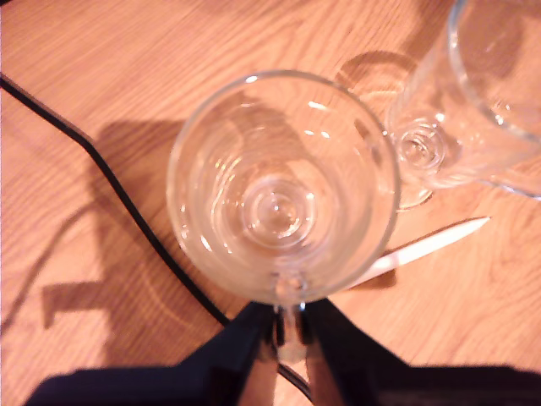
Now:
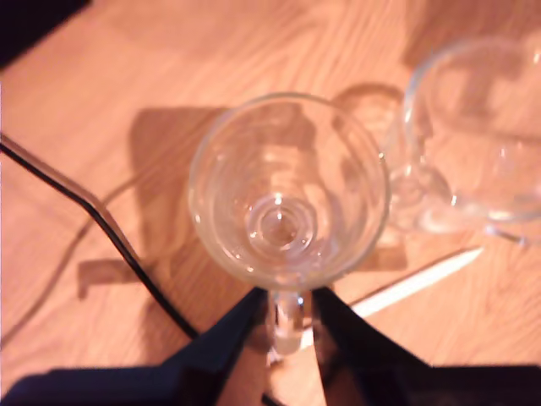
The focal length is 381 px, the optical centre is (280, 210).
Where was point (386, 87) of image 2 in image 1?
[398, 58]
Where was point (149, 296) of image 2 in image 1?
[147, 247]
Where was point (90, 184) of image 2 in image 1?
[90, 129]
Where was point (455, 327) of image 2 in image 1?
[459, 295]
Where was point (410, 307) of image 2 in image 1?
[415, 272]
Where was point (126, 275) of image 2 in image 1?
[123, 224]
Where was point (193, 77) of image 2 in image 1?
[204, 30]
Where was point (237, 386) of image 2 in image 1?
on the gripper
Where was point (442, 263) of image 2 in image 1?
[448, 230]
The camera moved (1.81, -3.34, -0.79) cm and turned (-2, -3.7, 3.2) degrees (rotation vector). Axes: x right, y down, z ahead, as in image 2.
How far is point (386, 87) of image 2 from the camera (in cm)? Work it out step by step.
In image 1: (398, 58)
Lens distortion: small
Without the rotation = (398, 58) rotated by (2, 3.7, -3.2) degrees = (418, 31)
Parallax in y = 31 - 87 = -56 px
Pixels from centre = 31 - 210 = -179 px
Depth = (focal length * move down - pixels from centre * move ahead) / parallax = (381 * (-3.34) - (-179) * (-0.79)) / (-56) = (-1272.54 - 141.41) / (-56) = -1413.95 / (-56) = 25.2 cm
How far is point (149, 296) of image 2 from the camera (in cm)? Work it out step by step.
In image 1: (147, 247)
Lens distortion: small
Without the rotation = (147, 247) rotated by (2, 3.7, -3.2) degrees = (176, 240)
Parallax in y = 240 - 296 = -56 px
Pixels from centre = 240 - 210 = 30 px
Depth = (focal length * move down - pixels from centre * move ahead) / parallax = (381 * (-3.34) - 30 * (-0.79)) / (-56) = (-1272.54 - (-23.7)) / (-56) = -1248.84 / (-56) = 22.3 cm
